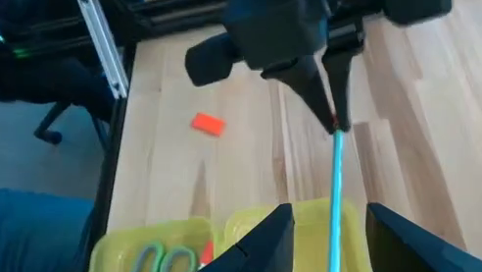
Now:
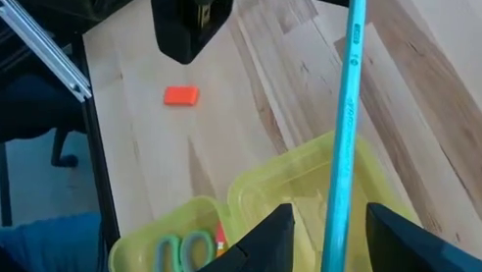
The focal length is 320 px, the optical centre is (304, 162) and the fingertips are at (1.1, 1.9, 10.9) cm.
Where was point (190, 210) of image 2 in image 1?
[184, 226]
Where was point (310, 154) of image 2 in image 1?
[306, 211]
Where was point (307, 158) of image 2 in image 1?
[303, 213]
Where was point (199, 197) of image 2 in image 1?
[198, 217]
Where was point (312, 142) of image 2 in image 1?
[311, 202]
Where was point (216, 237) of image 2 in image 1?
[201, 258]
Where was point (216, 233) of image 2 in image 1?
[203, 254]
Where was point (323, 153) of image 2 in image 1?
[319, 214]
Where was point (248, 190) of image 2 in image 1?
[244, 223]
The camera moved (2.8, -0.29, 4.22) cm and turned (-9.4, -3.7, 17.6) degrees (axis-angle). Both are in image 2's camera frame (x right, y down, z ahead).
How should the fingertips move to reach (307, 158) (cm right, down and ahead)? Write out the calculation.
Match in image 1: (303, 213)
Lens distortion: small
Corrected for the turn = (303, 213) rotated by (9.4, 3.7, -17.6) degrees = (331, 156)
Disparity in x = 331 − 307 = 24 px
Pixels from centre = 331 − 304 = 27 px
Depth = (focal length × move right − pixels from centre × move ahead) ÷ disparity = (320 × 2.8 − 27 × 4.22) ÷ 24 = (896 − 113.94) ÷ 24 = 782.06 ÷ 24 = 32.6 cm
Right of the camera = (x − centre x) × depth ÷ focal length = (307 − 304) × 32.6 ÷ 320 = 0.3 cm
Down from the camera = (y − centre y) × depth ÷ focal length = (158 − 162) × 32.6 ÷ 320 = -0.4 cm
Offset = (right, down, depth) − fingertips = (0.3, -0.4, 32.6) − (1.1, 1.9, 10.9) = (-0.8, -2.3, 21.7) cm
Between the fingers? no
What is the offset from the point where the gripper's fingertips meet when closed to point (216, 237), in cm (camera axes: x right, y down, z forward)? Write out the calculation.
Match in image 1: (201, 258)
Lens distortion: small
Corrected for the turn = (201, 258) rotated by (9.4, 3.7, -17.6) degrees = (251, 224)
Disparity in x = 251 − 216 = 35 px
Pixels from centre = 251 − 304 = -53 px
Depth = (focal length × move right − pixels from centre × move ahead) ÷ disparity = (320 × 2.8 − (-53) × 4.22) ÷ 35 = (896 − (-223.66)) ÷ 35 = 1119.66 ÷ 35 = 32.0 cm
Right of the camera = (x − centre x) × depth ÷ focal length = (216 − 304) × 32.0 ÷ 320 = -8.8 cm
Down from the camera = (y − centre y) × depth ÷ focal length = (237 − 162) × 32.0 ÷ 320 = 7.5 cm
Offset = (right, down, depth) − fingertips = (-8.8, 7.5, 32.0) − (1.1, 1.9, 10.9) = (-9.9, 5.6, 21.1) cm
Between the fingers? no
